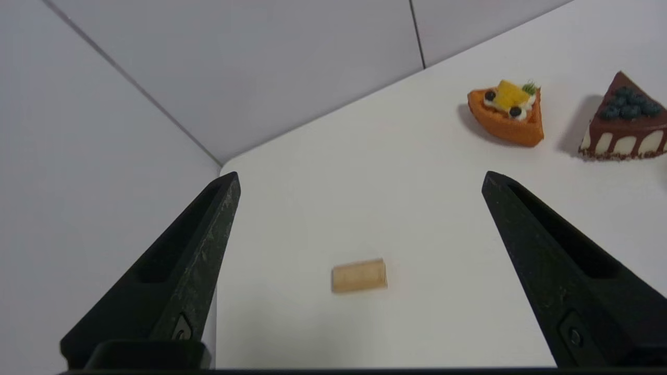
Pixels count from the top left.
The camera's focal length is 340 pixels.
If I drew a straight line from the spot at pixel <564, 302> to the spot at pixel <204, 85>, how long would it be?
A: 20 in
B: 44 in
C: 5 in
D: 10 in
A
Kindly provide the distance between the spot at pixel <77, 103> and the spot at pixel <192, 255>.
A: 5 in
B: 16 in
C: 3 in
D: 9 in
B
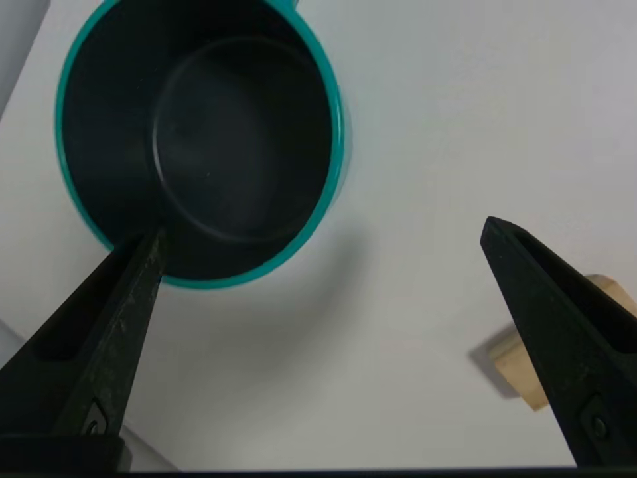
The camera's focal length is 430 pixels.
If I drew a straight line from the spot at pixel <23, 172> to the spot at pixel <95, 411>, how long would it be?
A: 2 in
B: 9 in
C: 5 in
D: 1 in
B
Kindly provide the distance between the spot at pixel <403, 160> and the spot at pixel <48, 101>.
A: 14 in
B: 8 in
B
